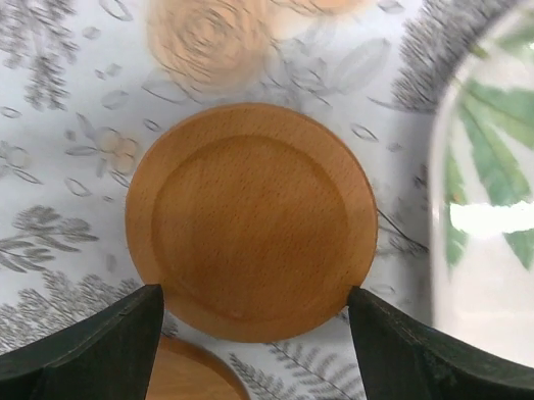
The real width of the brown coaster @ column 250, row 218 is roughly 8.7 centimeters.
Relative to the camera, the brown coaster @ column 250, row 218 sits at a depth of 14.0 centimeters.
